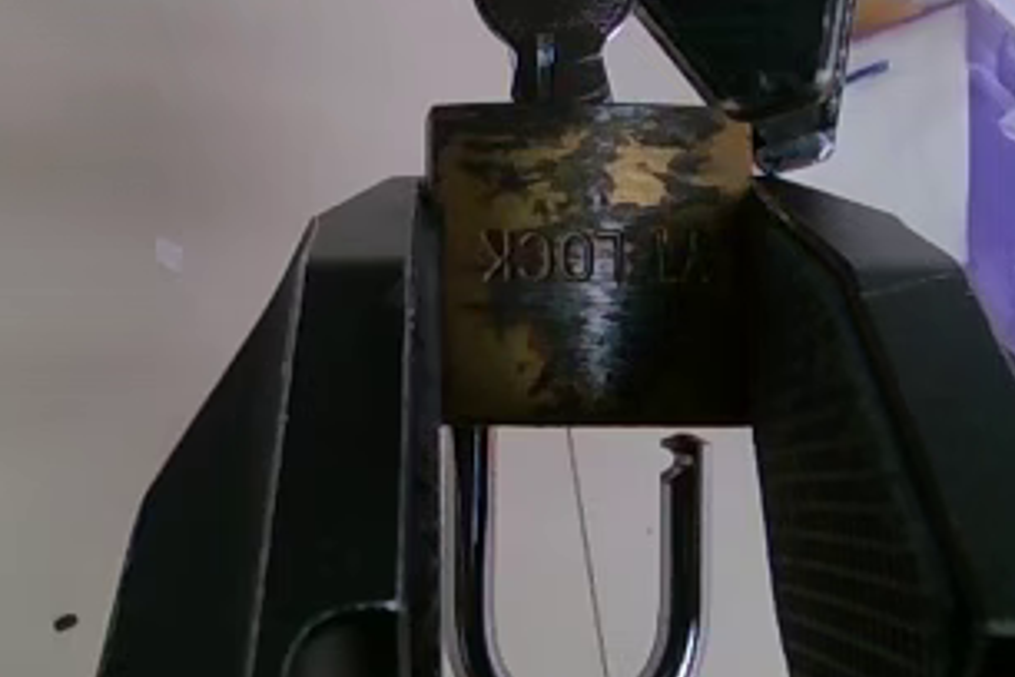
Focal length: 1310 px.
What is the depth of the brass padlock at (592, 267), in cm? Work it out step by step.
True span ≈ 2.3 cm
Edge pixels: (592, 104), (592, 426)
Span in the image = 426 - 104 = 322 px
Depth = focal length · true span / span in the image = 1310 · 2.3 / 322 = 9.4 cm
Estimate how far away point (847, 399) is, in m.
0.07
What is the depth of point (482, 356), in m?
0.09
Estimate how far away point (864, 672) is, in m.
0.07
